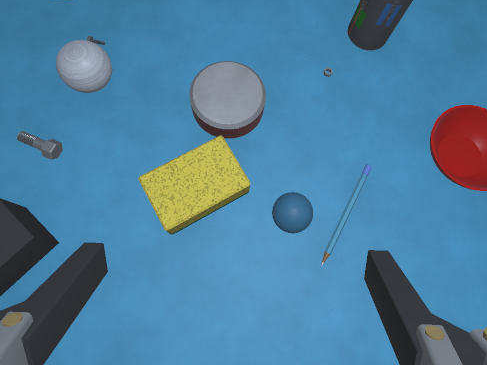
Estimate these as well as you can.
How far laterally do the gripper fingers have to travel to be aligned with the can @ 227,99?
left by 3.1cm
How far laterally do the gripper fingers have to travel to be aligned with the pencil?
right by 10.1cm
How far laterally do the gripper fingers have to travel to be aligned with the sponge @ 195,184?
left by 5.9cm
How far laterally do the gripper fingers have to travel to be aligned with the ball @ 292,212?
right by 3.9cm
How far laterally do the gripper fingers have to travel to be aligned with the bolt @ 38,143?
left by 23.3cm
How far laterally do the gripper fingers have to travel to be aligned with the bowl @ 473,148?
right by 26.1cm
